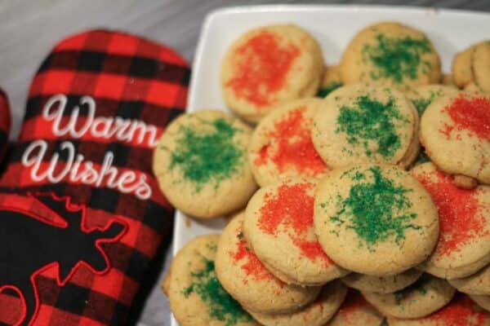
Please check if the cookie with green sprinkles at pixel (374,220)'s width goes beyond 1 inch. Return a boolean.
true
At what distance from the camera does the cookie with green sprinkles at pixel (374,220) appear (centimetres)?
That's 38.5 centimetres.
